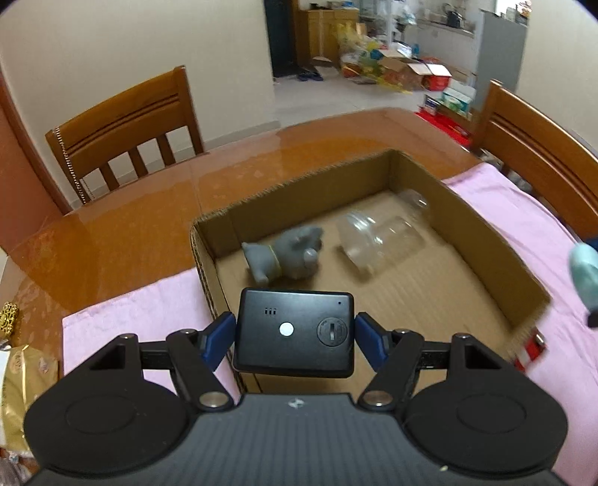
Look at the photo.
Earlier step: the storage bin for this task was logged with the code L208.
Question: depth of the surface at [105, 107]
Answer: 476 mm

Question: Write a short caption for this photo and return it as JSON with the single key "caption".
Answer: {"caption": "A gripper holding a dark device over a cardboard box on a dining table"}

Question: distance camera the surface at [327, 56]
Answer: 2958 mm

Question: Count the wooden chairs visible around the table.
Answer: Two wooden chairs

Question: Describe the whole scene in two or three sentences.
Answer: A gripper with blue-tipped fingers holds a dark rectangular device above a shallow cardboard box on a shiny wooden table. Inside the box are a small grey animal figure and a clear plastic-looking container, and pink cloth lies on the table around it. Wooden chairs stand at the table, and a cluttered room with more boxes is visible in the background.

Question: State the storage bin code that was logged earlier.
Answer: The storage bin code logged earlier was L208.

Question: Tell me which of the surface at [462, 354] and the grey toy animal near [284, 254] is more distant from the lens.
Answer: the grey toy animal near [284, 254]

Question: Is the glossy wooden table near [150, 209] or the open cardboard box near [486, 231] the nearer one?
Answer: the open cardboard box

